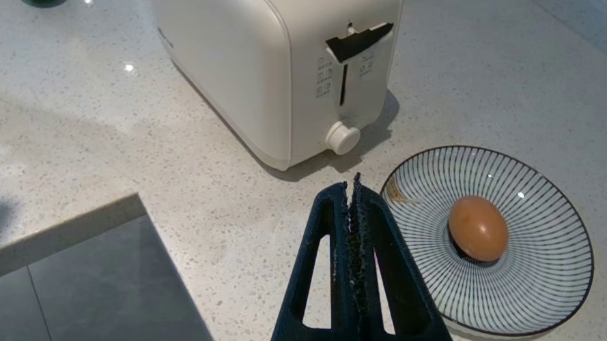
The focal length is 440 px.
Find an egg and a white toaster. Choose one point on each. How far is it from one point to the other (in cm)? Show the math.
Egg: pixel (477, 228), depth ~ 35.9 cm
White toaster: pixel (276, 56), depth ~ 29.4 cm
Offset in the image plane ~ 19.9 cm
Depth offset = 35.9 - 29.4 = 6.5 cm
Distance = sqrt(offset in the image plane**2 + depth offset**2) = sqrt(19.9**2 + 6.5**2) = 20.9 cm
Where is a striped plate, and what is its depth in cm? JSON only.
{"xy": [536, 293], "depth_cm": 36.3}
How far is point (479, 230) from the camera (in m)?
0.358
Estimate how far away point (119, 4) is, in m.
0.535
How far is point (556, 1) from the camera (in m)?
0.600
